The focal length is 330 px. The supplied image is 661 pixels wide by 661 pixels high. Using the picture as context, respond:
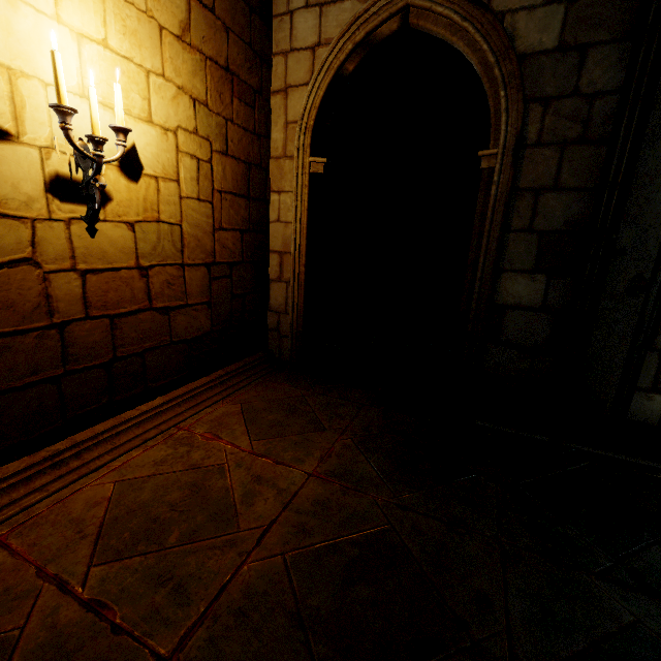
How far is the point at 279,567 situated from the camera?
1.70 metres

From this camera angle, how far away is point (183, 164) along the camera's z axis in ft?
9.35

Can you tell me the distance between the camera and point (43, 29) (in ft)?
6.13

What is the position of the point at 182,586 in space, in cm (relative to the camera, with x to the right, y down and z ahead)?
(-71, 122, 158)

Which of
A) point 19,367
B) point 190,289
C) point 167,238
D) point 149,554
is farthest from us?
point 190,289

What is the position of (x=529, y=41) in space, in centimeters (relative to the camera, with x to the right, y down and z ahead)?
(167, -243, 278)

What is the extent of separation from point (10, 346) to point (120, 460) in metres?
1.04

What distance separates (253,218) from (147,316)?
171cm

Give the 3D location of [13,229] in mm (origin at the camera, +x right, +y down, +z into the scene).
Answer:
(-1802, -573, 1881)

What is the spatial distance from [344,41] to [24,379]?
4.01 m

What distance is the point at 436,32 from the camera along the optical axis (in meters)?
3.13

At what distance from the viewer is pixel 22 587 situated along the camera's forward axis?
1.53 m

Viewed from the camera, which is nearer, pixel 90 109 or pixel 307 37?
pixel 90 109

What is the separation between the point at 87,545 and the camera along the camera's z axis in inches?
69.1

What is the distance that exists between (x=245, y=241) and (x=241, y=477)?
252cm

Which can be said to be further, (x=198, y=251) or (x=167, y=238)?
(x=198, y=251)

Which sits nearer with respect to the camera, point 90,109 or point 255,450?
point 90,109

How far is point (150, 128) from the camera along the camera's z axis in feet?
8.28

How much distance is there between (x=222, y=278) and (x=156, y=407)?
56.0 inches

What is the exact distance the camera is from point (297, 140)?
12.1ft

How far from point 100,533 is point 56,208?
195cm

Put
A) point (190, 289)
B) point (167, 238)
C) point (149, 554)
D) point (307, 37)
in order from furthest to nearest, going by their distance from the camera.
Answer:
1. point (307, 37)
2. point (190, 289)
3. point (167, 238)
4. point (149, 554)

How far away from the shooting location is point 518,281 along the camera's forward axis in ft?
10.4
